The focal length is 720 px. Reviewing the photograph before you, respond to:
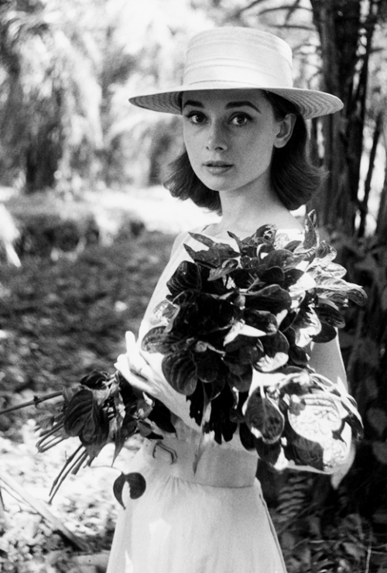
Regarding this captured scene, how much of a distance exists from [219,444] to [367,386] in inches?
65.0

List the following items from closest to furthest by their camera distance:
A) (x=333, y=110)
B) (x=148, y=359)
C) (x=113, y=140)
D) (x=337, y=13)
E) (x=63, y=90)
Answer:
(x=148, y=359)
(x=333, y=110)
(x=337, y=13)
(x=63, y=90)
(x=113, y=140)

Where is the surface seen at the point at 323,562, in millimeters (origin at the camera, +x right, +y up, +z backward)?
(498, -1054, -2734)

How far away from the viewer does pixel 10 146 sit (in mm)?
8961

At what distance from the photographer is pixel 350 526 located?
9.47ft

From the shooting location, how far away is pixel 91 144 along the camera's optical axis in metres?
9.02

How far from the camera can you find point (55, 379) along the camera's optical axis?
4.62 m

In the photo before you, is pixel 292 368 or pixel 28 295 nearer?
pixel 292 368

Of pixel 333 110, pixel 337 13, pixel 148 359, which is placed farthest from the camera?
pixel 337 13

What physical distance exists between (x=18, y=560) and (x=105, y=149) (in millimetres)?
7882

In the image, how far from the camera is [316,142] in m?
2.92

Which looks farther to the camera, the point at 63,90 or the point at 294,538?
the point at 63,90

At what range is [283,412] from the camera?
3.78ft

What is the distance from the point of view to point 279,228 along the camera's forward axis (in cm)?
156

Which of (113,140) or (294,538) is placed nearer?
(294,538)

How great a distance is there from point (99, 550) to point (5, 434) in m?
1.10

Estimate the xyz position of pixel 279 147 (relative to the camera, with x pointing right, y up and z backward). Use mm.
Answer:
(205, 333, -1716)

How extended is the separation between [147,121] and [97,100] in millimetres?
2342

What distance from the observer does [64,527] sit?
2812 millimetres

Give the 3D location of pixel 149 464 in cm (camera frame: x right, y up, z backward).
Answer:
(-10, -40, -163)

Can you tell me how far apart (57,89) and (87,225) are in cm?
173

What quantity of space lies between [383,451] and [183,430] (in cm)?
142

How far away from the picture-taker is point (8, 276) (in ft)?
21.1
